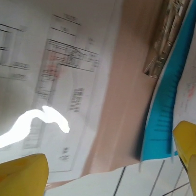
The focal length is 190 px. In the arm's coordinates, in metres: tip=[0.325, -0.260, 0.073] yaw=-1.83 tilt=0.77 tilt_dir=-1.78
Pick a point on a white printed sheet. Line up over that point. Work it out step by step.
White printed sheet: pixel (59, 66)
Where the gripper would land: (58, 118)
Offset right in the picture ≈ 0.006 m
Offset up in the picture ≈ 0.037 m
Picture right, in the arm's axes = (cos(yaw), sin(yaw)) = (cos(-1.83), sin(-1.83)) = (-0.256, -0.967)
Picture up, in the arm's axes = (-sin(yaw), cos(yaw)) = (0.967, -0.256)
Move = offset right × picture right + offset up × picture up = 0.006 × (-0.256, -0.967) + 0.037 × (0.967, -0.256) = (0.034, -0.015) m
New position = tip + move = (0.325, -0.260) + (0.034, -0.015) = (0.359, -0.275) m
Length of the move = √(0.034² + (-0.015)²) = 0.037 m
Lined up before the move (within 0.02 m)? 0.037 ≥ 0.02, so no
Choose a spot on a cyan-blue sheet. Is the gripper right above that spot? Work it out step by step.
Cyan-blue sheet: pixel (165, 108)
Where the gripper would land: (58, 118)
Offset right in the picture ≈ 0.135 m
Offset up in the picture ≈ -0.041 m, ignoring height (the point only appears above the landing spot because of the viewpoint)
Picture right, in the arm's axes = (cos(yaw), sin(yaw)) = (cos(-1.83), sin(-1.83)) = (-0.256, -0.967)
Picture up, in the arm's axes = (-sin(yaw), cos(yaw)) = (0.967, -0.256)
Move = offset right × picture right + offset up × picture up = 0.135 × (-0.256, -0.967) + (-0.041) × (0.967, -0.256) = (-0.074, -0.120) m
New position = tip + move = (0.325, -0.260) + (-0.074, -0.120) = (0.251, -0.380) m
Length of the move = √((-0.074)² + (-0.120)²) = 0.141 m
Lined up (within 0.02 m)? 0.141 ≥ 0.02, so no
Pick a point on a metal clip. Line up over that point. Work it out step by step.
Metal clip: pixel (168, 32)
Where the gripper would land: (58, 118)
Offset right in the picture ≈ 0.123 m
Offset up in the picture ≈ 0.049 m
Picture right, in the arm's axes = (cos(yaw), sin(yaw)) = (cos(-1.83), sin(-1.83)) = (-0.256, -0.967)
Picture up, in the arm's axes = (-sin(yaw), cos(yaw)) = (0.967, -0.256)
Move = offset right × picture right + offset up × picture up = 0.123 × (-0.256, -0.967) + 0.049 × (0.967, -0.256) = (0.016, -0.131) m
New position = tip + move = (0.325, -0.260) + (0.016, -0.131) = (0.341, -0.391) m
Length of the move = √(0.016² + (-0.131)²) = 0.132 m
Lined up before the move (within 0.02 m)? 0.132 ≥ 0.02, so no
